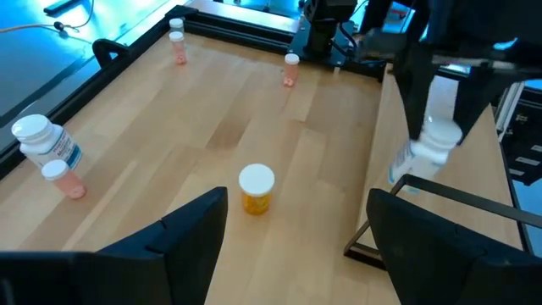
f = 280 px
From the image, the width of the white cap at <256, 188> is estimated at 4 cm.
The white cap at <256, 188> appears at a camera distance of 33 cm.
